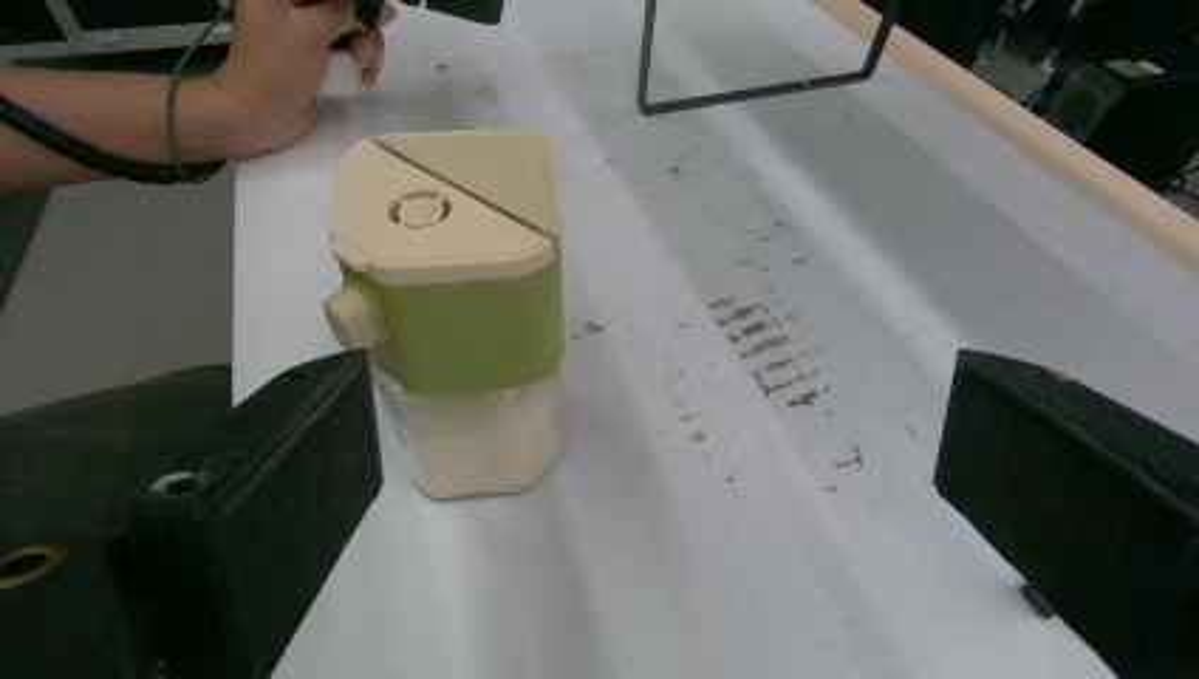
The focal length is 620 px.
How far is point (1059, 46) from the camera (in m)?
2.074
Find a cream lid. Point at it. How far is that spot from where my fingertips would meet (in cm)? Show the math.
Where the fingertips would meet: at (647, 374), depth ≈ 11.2 cm
Cream lid: at (422, 230), depth ≈ 15.5 cm
Ahead = object depth - fingertip depth = 15.5 - 11.2 = 4.3 cm
Right of the fingertips ≈ -5.3 cm
Down from the fingertips ≈ -3.4 cm
Total distance = √(ahead² + right² + down²) = √(4.3² + (-5.3)² + (-3.4)²) = 7.6 cm
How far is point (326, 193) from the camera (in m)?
0.363
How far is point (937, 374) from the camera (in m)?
0.293
